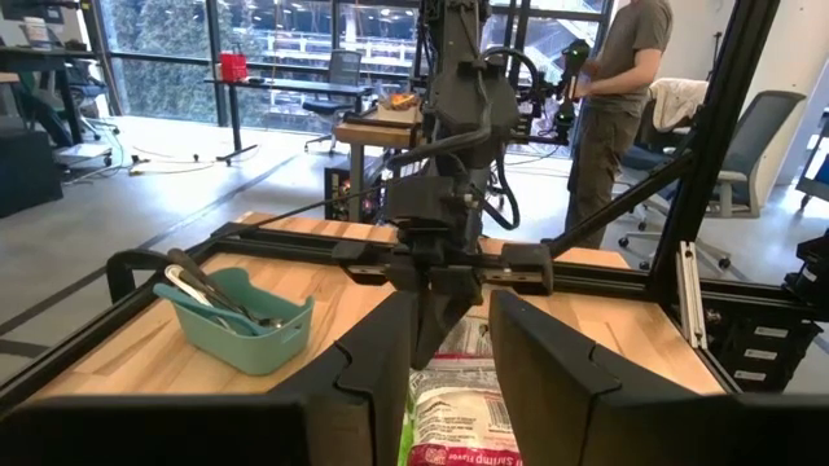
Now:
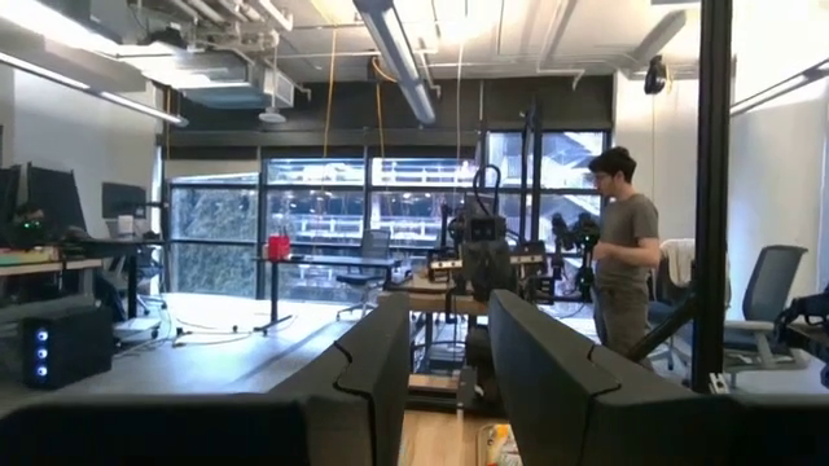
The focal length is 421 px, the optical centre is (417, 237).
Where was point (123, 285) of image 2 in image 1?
[61, 105]
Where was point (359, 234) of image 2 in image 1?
[329, 56]
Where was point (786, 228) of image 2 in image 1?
[787, 71]
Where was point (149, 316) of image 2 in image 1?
[99, 142]
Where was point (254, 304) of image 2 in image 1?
[218, 132]
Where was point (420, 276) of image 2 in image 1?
[385, 107]
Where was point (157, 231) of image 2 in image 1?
[85, 40]
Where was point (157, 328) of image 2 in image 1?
[109, 155]
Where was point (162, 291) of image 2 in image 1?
[111, 114]
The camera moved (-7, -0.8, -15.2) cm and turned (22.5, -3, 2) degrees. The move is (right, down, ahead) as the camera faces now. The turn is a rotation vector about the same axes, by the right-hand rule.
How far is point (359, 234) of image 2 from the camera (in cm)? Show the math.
Same point in image 1: (329, 56)
Lens distortion: small
With the camera's turn undone = (329, 56) rotated by (-22.5, 3, -2) degrees = (355, 235)
Parallax in x = 355 − 359 = -4 px, too small to triangulate
Estimated depth ≈ 504.3 cm
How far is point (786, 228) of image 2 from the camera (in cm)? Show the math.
Same point in image 1: (787, 71)
Lens distortion: small
With the camera's turn undone = (787, 71) rotated by (-22.5, 3, -2) degrees = (794, 228)
Parallax in x = 794 − 786 = 8 px, too small to triangulate
Estimated depth ≈ 348.9 cm
